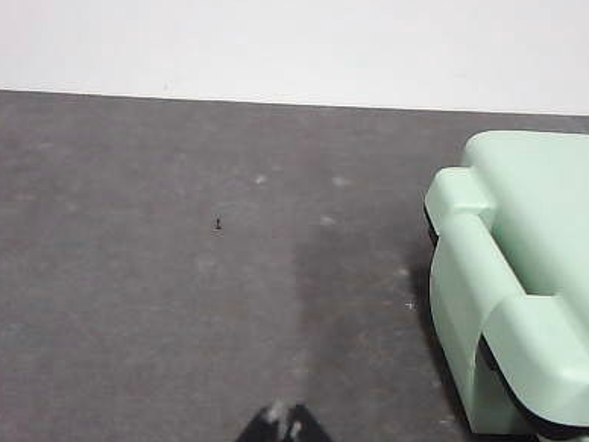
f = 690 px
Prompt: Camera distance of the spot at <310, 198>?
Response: 51.5 cm.

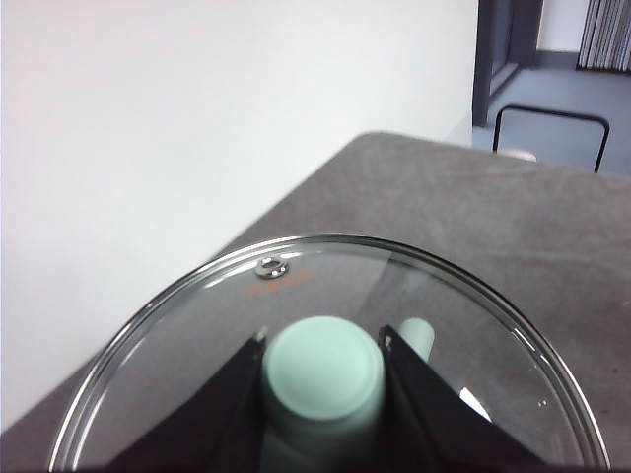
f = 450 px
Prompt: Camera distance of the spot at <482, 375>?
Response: 16.7 cm.

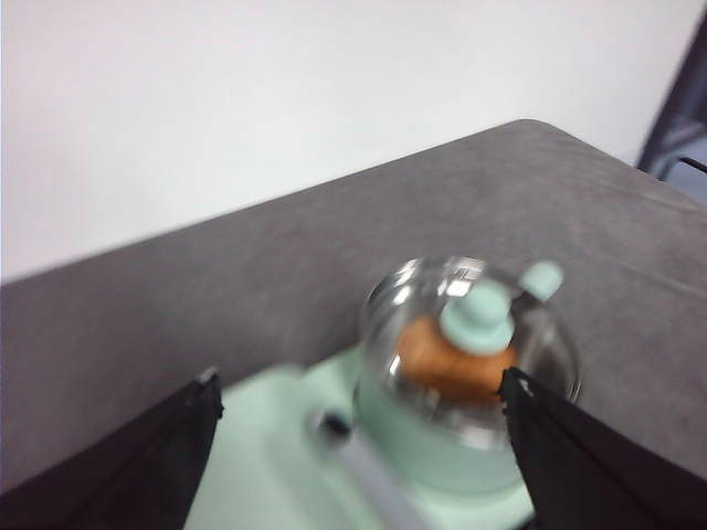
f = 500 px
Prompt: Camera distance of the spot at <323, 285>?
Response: 58.9 cm.

